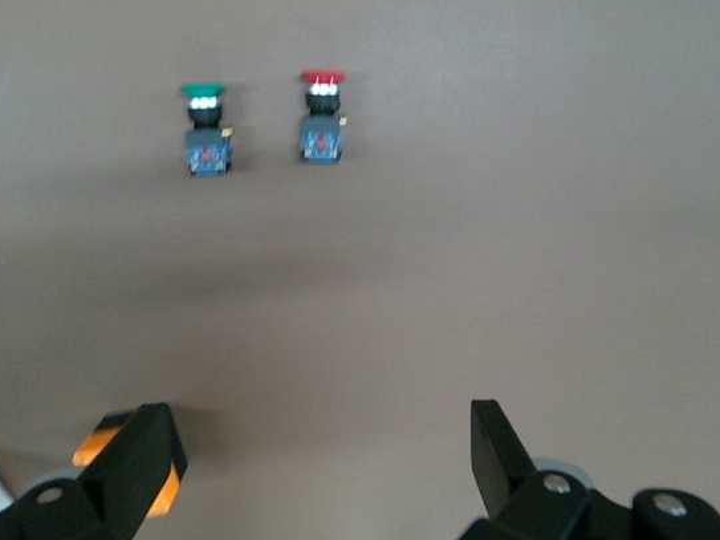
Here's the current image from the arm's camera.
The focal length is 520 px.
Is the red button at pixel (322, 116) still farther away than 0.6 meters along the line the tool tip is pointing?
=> no
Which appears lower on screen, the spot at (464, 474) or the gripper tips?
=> the spot at (464, 474)
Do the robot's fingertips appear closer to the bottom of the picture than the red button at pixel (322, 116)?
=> yes
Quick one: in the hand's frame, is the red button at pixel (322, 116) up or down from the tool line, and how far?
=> up by 0.120 meters
